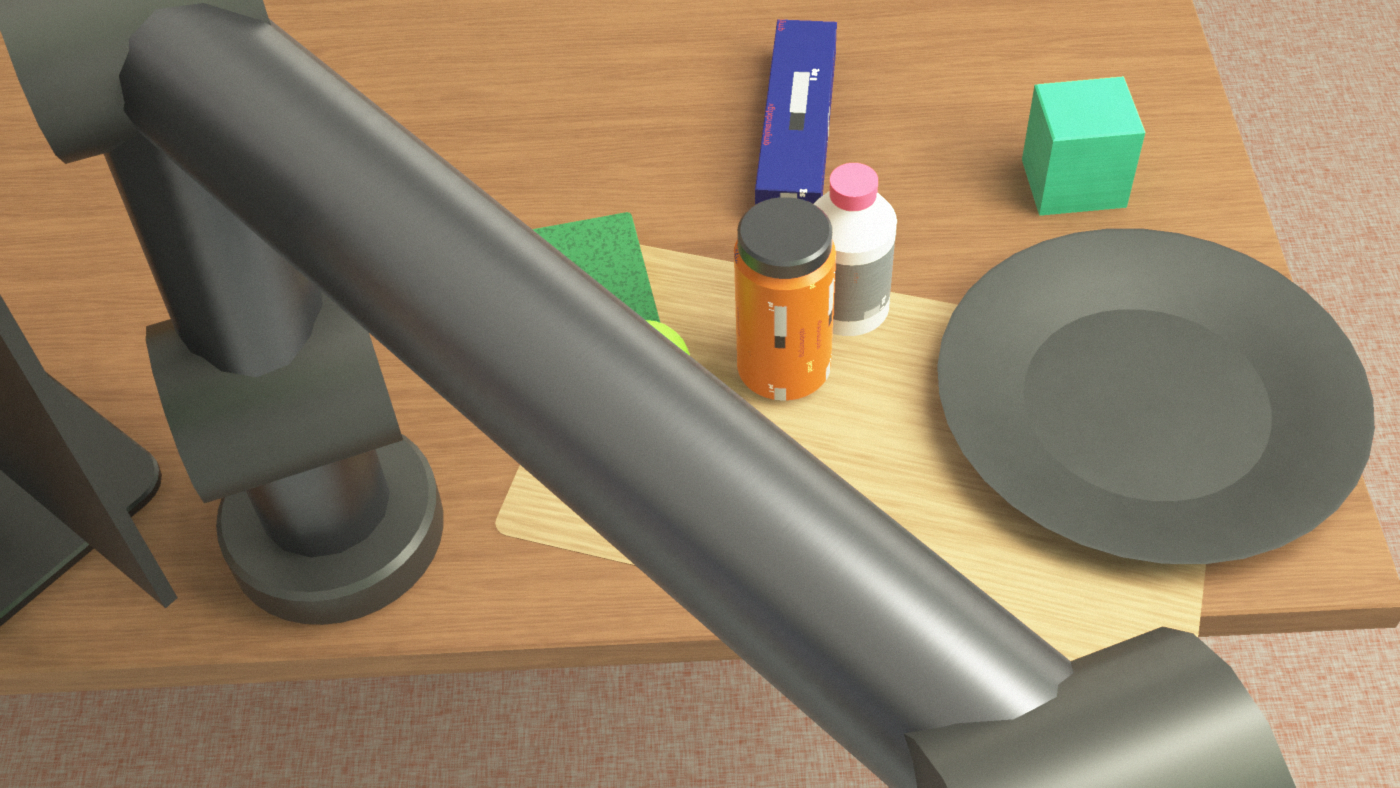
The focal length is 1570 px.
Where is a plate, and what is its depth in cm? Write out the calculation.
Pixel: (1156, 396)
Edge pixels: (938, 359), (1373, 432)
Apparent span = √((1373 - 938)² + (432 - 359)²) = 441 px
Real span ≈ 26.8 cm
Distance = focal length · real span / apparent span = 1570 · 26.8 / 441 = 95.4 cm
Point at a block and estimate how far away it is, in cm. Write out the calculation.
Pixel: (1082, 145)
Edge pixels: (1077, 81), (1089, 210)
Apparent span = √((1089 - 1077)² + (210 - 81)²) = 130 px
Real span ≈ 9.0 cm
Distance = focal length · real span / apparent span = 1570 · 9.0 / 130 = 108.7 cm
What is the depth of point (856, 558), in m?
0.57
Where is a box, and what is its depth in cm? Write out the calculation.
Pixel: (797, 111)
Edge pixels: (765, 110), (829, 116)
Apparent span = √((829 - 765)² + (116 - 110)²) = 64 px
Real span ≈ 4.7 cm
Distance = focal length · real span / apparent span = 1570 · 4.7 / 64 = 115.3 cm
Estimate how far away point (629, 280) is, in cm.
106.1
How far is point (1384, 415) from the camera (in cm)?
202.1
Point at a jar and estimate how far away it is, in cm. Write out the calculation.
Pixel: (784, 297)
Edge pixels: (735, 298), (833, 298)
Apparent span = 833 - 735 = 98 px
Real span ≈ 6.0 cm
Distance = focal length · real span / apparent span = 1570 · 6.0 / 98 = 96.1 cm
